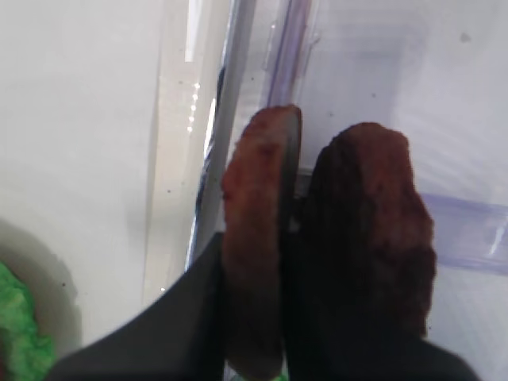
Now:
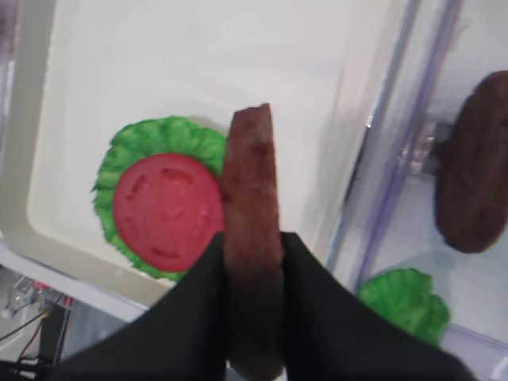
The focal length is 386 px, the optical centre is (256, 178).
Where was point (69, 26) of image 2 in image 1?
out of view
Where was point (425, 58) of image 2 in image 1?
[267, 88]
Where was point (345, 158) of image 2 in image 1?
[180, 234]
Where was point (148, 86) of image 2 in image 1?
out of view
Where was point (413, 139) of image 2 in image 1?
hidden
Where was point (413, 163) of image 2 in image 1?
hidden
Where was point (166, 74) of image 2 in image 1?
out of view
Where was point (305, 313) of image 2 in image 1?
on the gripper
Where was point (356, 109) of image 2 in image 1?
[185, 166]
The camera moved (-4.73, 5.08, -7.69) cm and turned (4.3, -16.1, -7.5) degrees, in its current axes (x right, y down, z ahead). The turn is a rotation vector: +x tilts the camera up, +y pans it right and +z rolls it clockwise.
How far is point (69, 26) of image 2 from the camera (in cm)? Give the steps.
Same point in image 1: out of view, so can't triangulate
Estimated depth ≈ 28.9 cm
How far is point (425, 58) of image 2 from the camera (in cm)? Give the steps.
Same point in image 1: (267, 88)
Lens distortion: small
Corrected for the turn = (267, 88) rotated by (-4.3, 16.1, 7.5) degrees = (389, 124)
Shift in y = 124 - 58 = 66 px
Pixels from centre = 124 - 178 = -54 px
Depth = (focal length · move down - pixels from centre · move ahead) / shift = (386 · 5.08 - (-54) · (-7.69)) / 66 = (1960.88 - 415.26) / 66 = 1545.62 / 66 = 23.4 cm
